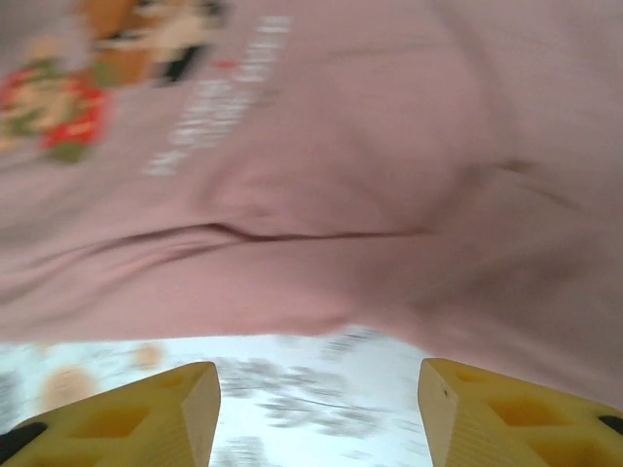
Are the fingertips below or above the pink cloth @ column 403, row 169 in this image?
below
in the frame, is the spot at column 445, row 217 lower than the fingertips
no
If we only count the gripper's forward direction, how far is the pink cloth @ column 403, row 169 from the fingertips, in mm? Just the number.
165
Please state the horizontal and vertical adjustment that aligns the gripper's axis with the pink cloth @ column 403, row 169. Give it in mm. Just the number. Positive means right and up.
+57, +6
